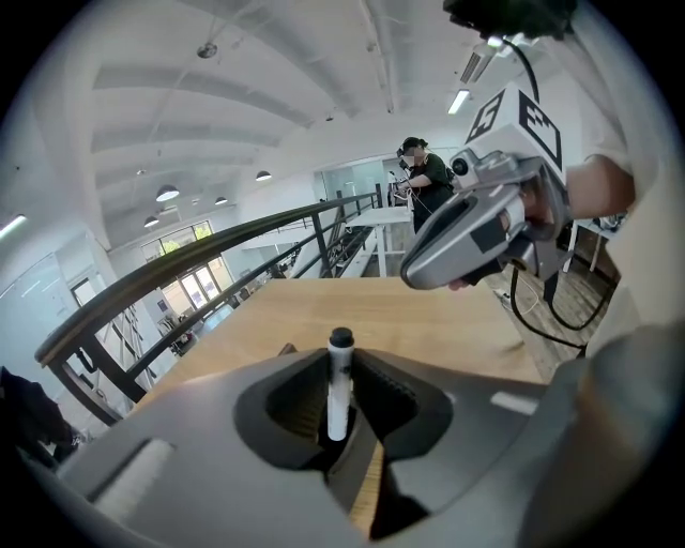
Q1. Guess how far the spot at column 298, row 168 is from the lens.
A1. 482 cm

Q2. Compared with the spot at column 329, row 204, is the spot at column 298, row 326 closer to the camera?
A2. yes

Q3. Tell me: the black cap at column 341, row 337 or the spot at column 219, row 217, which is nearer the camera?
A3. the black cap at column 341, row 337

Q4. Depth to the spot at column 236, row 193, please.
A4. 539 cm

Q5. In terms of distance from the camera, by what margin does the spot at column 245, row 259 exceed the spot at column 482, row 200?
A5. 656 cm

